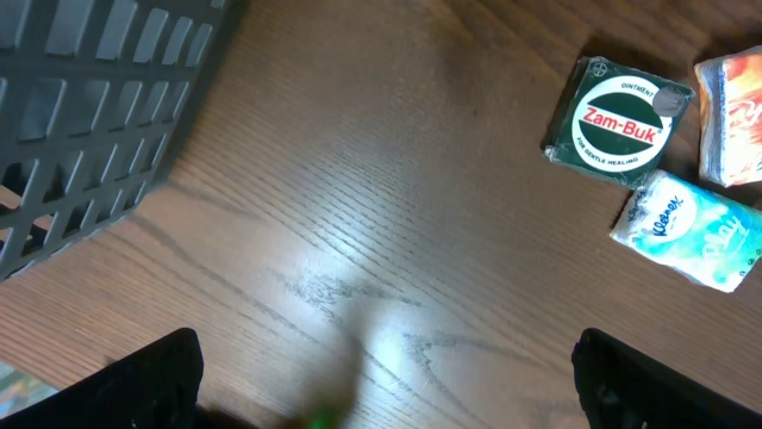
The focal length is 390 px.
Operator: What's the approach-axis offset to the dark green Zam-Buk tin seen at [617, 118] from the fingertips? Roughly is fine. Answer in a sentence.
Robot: Looking down the gripper's axis, the fingertips are behind the dark green Zam-Buk tin seen at [617, 118] by 16 cm.
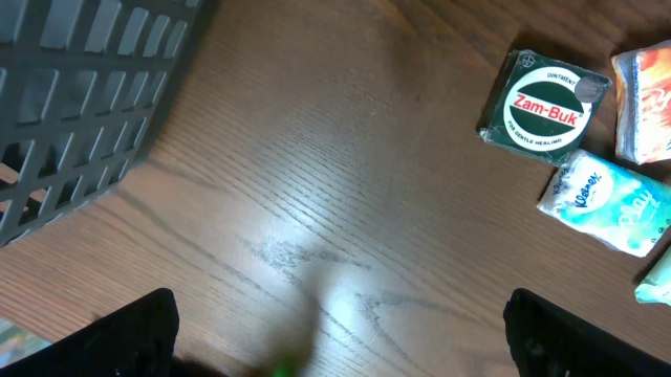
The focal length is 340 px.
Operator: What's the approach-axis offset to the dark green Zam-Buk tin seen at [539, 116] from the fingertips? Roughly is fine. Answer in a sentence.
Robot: Looking down the gripper's axis, the fingertips are behind the dark green Zam-Buk tin seen at [539, 116] by 16 cm.
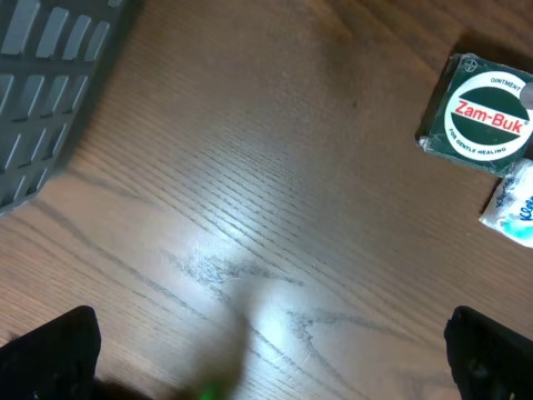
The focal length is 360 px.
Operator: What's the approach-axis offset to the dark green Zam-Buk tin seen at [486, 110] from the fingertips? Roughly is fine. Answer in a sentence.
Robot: Looking down the gripper's axis, the fingertips are behind the dark green Zam-Buk tin seen at [486, 110] by 16 cm.
